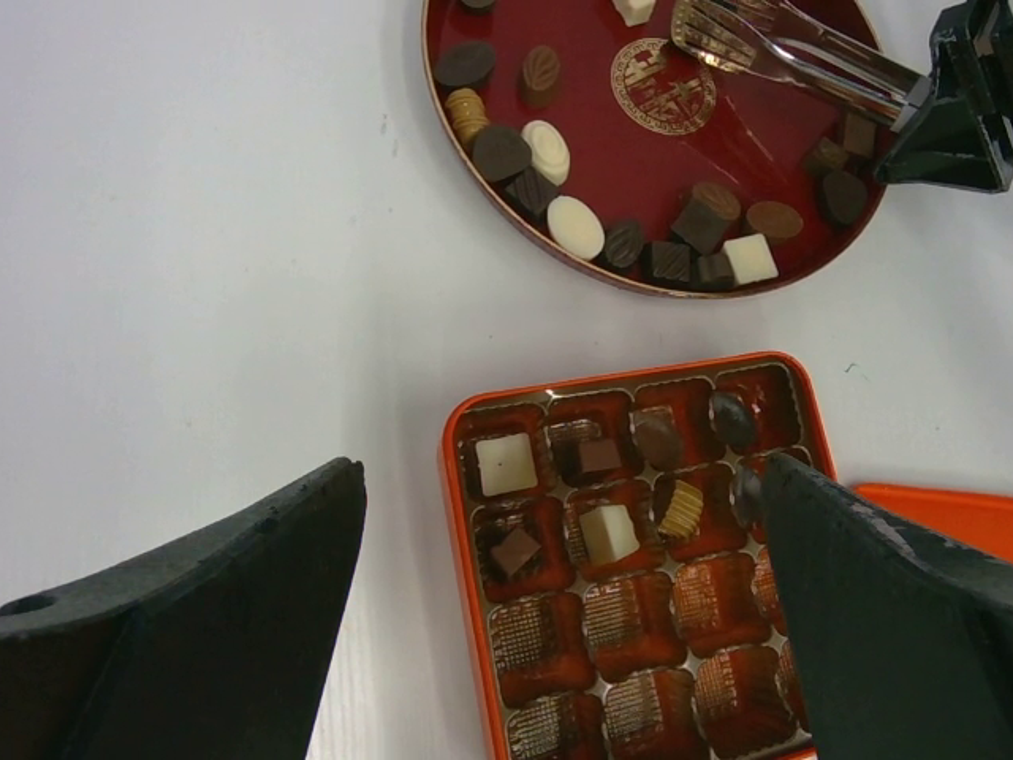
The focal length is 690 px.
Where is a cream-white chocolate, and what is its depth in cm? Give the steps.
Pixel: (551, 159)
Edges: (537, 120), (559, 183)
Size in pixels = √((559 - 537)² + (183 - 120)²) = 67 px
True size ≈ 3.9 cm
Depth = focal length × true size / size in pixels = 690 × 3.9 / 67 = 40.2 cm
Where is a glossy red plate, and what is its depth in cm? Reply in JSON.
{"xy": [668, 125], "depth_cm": 42.3}
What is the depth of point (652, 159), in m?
0.414
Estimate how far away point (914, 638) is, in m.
0.083
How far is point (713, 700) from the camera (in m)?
0.329
